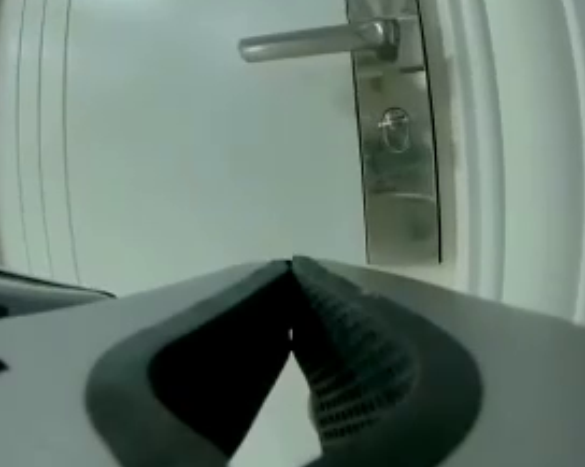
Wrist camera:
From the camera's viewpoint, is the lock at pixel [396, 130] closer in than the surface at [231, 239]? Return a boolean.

true

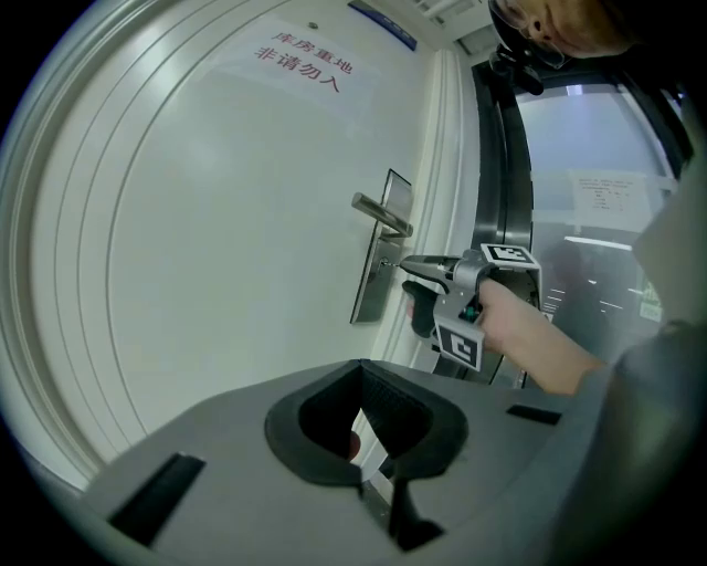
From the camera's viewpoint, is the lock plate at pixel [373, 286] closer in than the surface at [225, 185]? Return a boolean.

false

